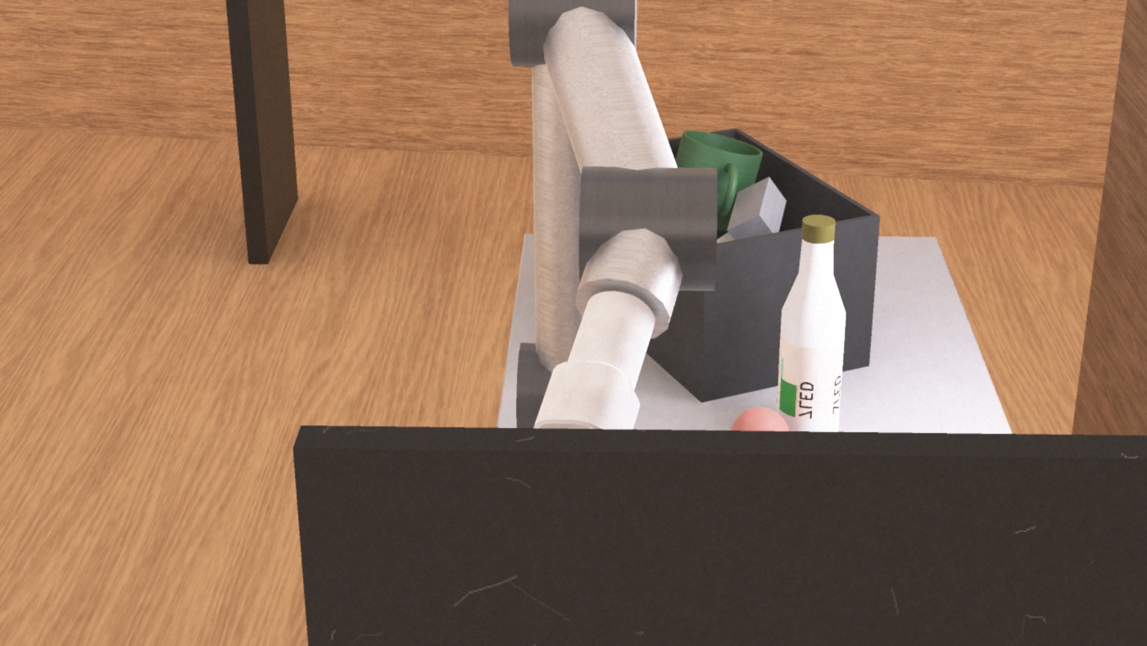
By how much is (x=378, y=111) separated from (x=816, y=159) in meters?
1.192

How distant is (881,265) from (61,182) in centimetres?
315.7

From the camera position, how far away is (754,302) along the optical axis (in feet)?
6.023

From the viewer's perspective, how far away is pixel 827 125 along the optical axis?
4789mm

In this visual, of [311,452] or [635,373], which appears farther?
[635,373]

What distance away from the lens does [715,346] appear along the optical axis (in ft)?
6.026

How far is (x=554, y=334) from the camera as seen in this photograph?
140.3cm

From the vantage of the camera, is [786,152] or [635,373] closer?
[635,373]

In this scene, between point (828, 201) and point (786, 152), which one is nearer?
point (828, 201)

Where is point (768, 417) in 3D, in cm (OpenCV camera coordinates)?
(18.2, 8.8, 171.2)

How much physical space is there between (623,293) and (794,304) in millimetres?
578

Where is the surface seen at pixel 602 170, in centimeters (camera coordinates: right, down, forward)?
(1.9, -10.0, 120.2)

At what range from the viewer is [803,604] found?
0.788 meters

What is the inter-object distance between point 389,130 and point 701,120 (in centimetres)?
85.7

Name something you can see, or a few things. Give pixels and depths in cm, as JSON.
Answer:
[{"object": "bottle", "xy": [812, 336], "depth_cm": 170.2}]

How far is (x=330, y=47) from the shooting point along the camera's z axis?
16.173 feet

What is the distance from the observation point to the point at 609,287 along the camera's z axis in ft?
3.803

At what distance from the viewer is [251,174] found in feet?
13.817
